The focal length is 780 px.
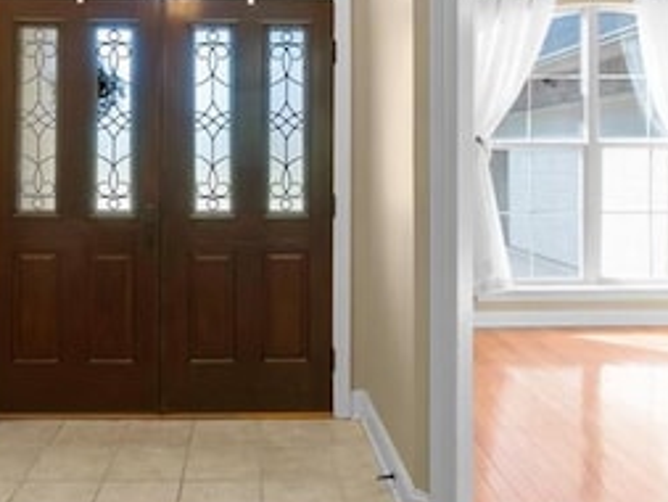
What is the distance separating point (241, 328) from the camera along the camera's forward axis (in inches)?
156

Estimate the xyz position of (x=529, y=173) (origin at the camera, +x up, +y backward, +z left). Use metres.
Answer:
(0.59, -5.74, -1.39)

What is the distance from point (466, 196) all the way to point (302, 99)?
4.97 feet

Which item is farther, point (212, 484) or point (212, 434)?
point (212, 434)

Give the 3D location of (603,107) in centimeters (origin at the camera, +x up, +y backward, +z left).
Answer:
(106, -573, -192)

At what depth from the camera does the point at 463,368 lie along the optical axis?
271 centimetres

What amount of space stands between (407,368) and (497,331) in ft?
9.53

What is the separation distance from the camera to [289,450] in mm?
3530

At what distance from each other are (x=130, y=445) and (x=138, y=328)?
0.60 m

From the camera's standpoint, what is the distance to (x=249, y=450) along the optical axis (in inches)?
139

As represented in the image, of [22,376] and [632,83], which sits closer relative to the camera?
[22,376]

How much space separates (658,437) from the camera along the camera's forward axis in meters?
3.72

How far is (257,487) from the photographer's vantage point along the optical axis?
3.11 metres

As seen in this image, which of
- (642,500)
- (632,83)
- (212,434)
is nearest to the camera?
(642,500)

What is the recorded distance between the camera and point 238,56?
3.82 meters

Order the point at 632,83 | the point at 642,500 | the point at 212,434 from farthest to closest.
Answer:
the point at 632,83 → the point at 212,434 → the point at 642,500

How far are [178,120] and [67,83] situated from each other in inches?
23.1

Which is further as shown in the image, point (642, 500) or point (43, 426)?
point (43, 426)

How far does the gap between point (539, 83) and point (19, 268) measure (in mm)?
3816

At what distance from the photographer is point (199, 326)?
3.95 m

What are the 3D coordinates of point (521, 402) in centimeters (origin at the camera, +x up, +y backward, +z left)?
(-75, -417, -93)

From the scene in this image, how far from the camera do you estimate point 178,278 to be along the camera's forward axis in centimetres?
390

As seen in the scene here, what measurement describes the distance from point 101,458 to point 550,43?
4.18 m
